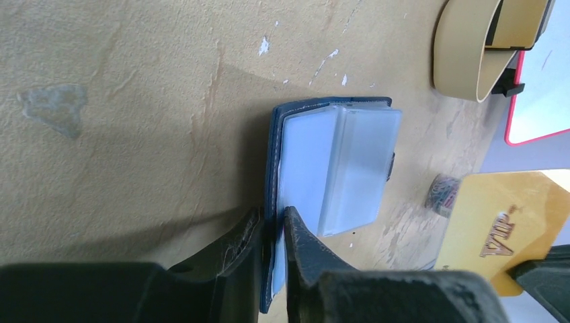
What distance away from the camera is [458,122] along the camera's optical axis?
41.0cm

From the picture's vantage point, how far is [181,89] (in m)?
0.11

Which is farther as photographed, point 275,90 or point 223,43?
point 275,90

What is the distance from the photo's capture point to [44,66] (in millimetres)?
83

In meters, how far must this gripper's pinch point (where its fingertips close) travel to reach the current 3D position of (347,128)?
0.07

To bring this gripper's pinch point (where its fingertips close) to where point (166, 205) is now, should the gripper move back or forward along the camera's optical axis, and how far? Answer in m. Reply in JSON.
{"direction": "back", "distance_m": 0.022}

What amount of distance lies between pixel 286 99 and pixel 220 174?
5.3 centimetres

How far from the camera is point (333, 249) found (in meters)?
0.26

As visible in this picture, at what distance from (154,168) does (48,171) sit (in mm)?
34

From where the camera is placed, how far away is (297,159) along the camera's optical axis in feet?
0.47

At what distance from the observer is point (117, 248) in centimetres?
11.6

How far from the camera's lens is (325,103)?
0.17 m

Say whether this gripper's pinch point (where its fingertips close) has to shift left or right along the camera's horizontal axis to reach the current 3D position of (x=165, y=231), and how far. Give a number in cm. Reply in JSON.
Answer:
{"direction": "left", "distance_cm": 4.8}

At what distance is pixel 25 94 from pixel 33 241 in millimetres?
49

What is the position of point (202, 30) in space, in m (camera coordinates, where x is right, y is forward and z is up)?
(-0.034, 0.113, 0.052)

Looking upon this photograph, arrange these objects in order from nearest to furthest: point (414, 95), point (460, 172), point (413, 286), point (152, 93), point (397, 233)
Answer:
point (413, 286), point (152, 93), point (414, 95), point (397, 233), point (460, 172)

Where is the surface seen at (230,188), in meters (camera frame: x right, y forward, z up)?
(-0.030, 0.149, -0.012)

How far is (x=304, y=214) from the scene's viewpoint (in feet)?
0.56

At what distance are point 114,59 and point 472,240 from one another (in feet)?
0.55

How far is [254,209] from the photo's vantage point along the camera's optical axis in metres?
0.13

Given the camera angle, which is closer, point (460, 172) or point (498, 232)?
point (498, 232)

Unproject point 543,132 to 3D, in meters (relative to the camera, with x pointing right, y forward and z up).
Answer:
(0.455, 0.511, 0.056)

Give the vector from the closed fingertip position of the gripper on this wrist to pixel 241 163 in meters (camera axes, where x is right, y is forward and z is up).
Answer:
(-0.017, 0.001, 0.025)

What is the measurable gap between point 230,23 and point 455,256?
0.497ft

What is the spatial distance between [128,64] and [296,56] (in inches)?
3.27

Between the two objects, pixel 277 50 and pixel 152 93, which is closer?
pixel 152 93

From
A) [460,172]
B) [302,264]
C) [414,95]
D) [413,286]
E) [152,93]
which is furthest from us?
[460,172]
